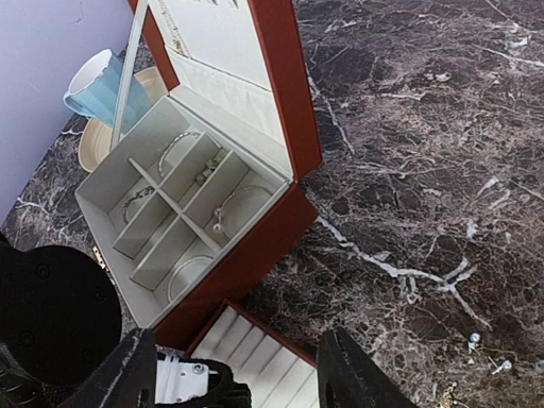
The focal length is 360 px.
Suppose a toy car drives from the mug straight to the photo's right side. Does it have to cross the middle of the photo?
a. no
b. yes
b
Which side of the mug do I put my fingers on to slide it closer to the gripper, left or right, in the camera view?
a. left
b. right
a
